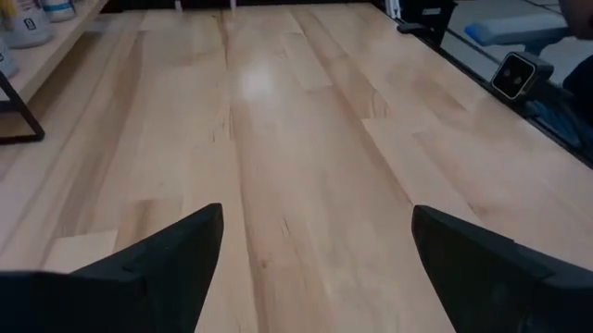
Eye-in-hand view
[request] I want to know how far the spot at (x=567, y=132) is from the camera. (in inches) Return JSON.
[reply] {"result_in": 12.7}
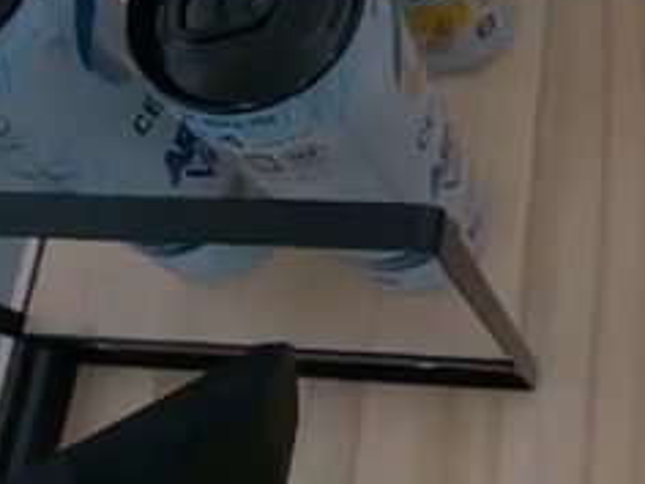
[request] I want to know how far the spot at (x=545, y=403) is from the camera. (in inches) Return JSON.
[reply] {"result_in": 13.4}
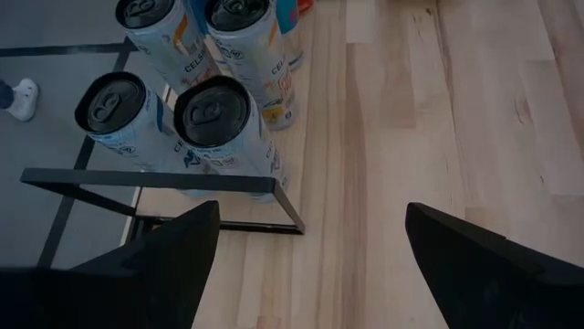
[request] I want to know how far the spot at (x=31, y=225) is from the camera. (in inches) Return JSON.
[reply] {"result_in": 51.7}
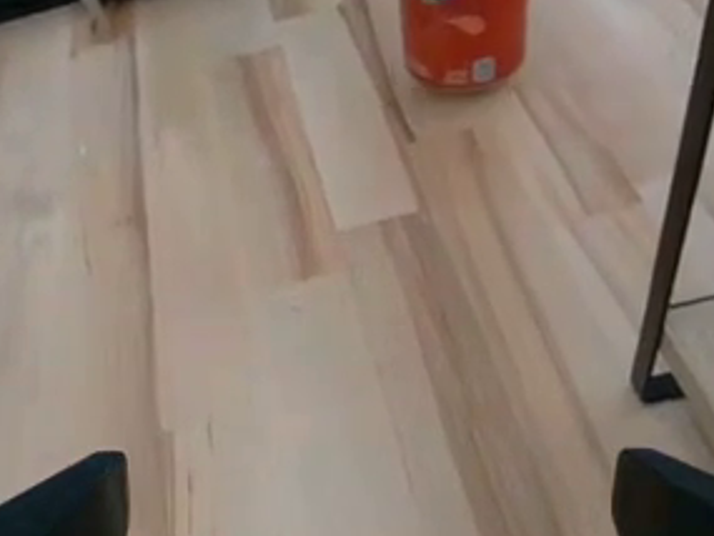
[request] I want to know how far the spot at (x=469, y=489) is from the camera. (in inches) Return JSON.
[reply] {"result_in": 11.7}
